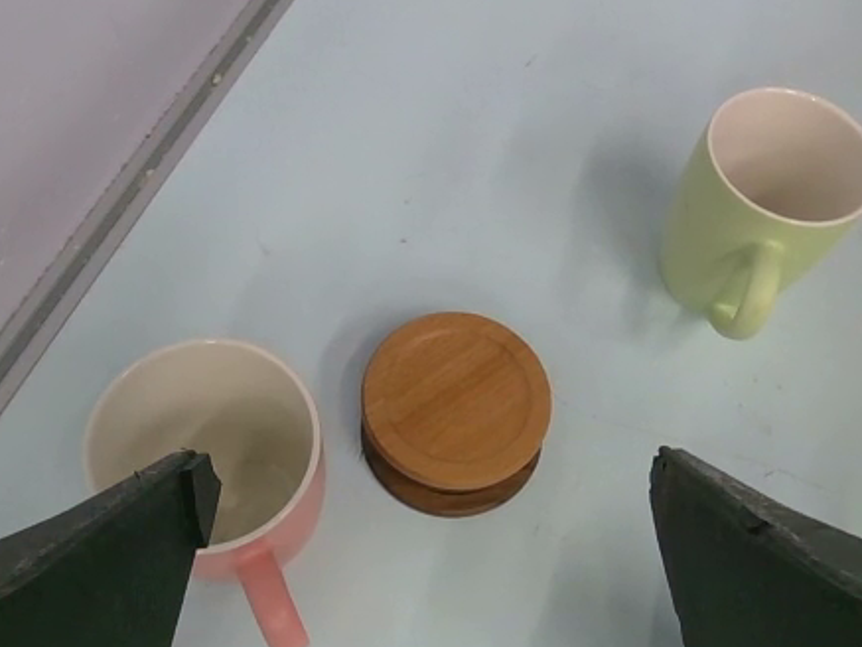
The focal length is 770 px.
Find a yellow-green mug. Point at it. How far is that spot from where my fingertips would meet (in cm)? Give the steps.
Where the fingertips would meet: pixel (424, 474), depth ≈ 14.9 cm
Yellow-green mug: pixel (786, 170), depth ≈ 38.8 cm
Forward = object depth - fingertip depth = 38.8 - 14.9 = 23.9 cm
Right of the fingertips ≈ 18.0 cm
Down from the fingertips ≈ -12.5 cm
Straight-line distance = √(forward² + right² + down²) = √(23.9² + 18.0² + (-12.5)²) = 32.4 cm
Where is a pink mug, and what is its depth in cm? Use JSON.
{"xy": [227, 401], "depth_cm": 31.6}
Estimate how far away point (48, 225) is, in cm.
44.4
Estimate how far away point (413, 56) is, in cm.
49.8
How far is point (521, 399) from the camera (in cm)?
36.5
